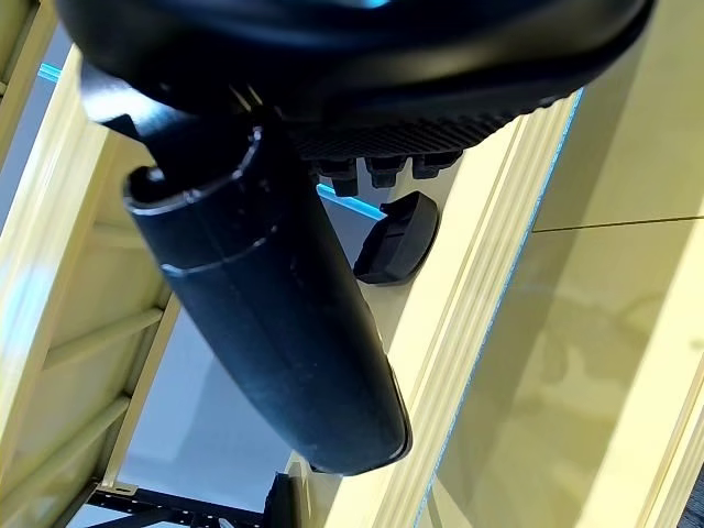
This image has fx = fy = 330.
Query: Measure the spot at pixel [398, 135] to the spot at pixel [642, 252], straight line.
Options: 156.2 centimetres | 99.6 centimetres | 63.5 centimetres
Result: 63.5 centimetres
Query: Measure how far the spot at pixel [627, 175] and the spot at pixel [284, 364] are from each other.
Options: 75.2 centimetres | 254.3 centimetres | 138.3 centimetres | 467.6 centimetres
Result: 75.2 centimetres
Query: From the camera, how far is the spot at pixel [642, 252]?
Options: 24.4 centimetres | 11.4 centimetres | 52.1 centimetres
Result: 52.1 centimetres
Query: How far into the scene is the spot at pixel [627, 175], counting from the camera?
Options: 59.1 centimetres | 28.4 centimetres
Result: 59.1 centimetres
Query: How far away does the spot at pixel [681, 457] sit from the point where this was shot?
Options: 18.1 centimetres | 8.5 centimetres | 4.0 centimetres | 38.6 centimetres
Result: 38.6 centimetres
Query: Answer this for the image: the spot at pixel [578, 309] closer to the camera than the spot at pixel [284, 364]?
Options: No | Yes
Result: No
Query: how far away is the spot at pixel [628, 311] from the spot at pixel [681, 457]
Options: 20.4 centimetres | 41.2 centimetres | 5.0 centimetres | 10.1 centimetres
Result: 20.4 centimetres
